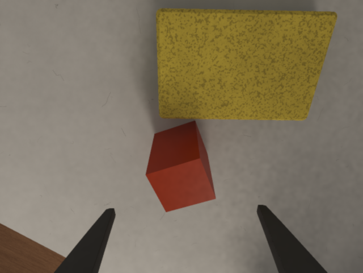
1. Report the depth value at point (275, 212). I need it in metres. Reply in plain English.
Somewhere near 0.250 metres.
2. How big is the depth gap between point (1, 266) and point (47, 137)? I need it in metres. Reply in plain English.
About 1.603 metres further away.
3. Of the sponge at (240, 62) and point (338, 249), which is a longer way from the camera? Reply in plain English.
Point (338, 249).
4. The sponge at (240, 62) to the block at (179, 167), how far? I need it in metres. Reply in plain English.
approx 0.079 metres
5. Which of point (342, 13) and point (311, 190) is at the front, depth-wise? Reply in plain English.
It looks like point (342, 13) is nearer.
